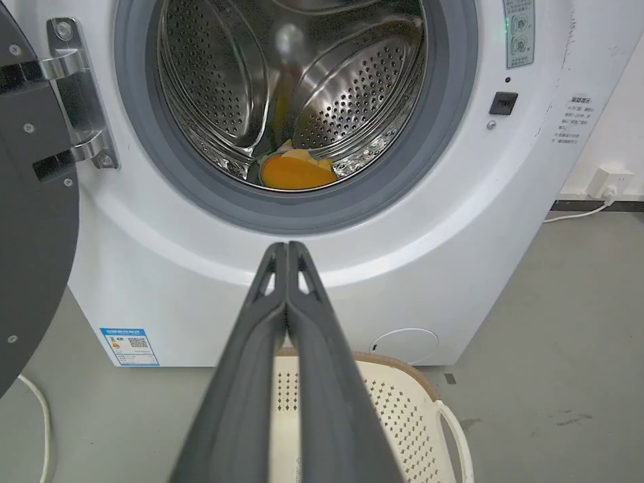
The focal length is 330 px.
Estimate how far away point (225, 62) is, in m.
0.610
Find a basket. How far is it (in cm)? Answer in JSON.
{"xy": [412, 410], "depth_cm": 45.3}
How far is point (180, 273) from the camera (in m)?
0.430
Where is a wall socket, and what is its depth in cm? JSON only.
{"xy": [611, 176], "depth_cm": 92.4}
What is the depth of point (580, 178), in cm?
95.4
